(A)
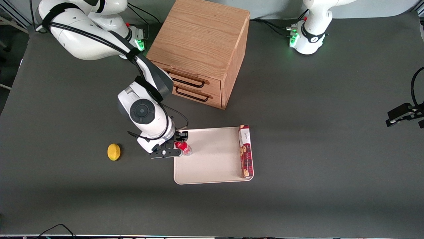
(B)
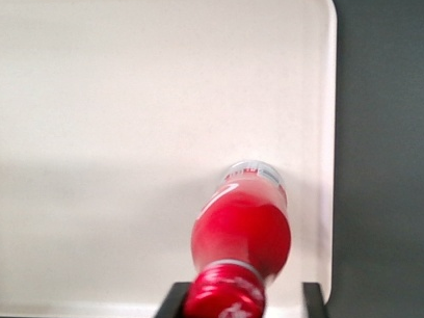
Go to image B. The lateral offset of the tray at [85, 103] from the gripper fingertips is 131 mm to the left.
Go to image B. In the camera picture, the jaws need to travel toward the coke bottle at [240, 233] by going up.
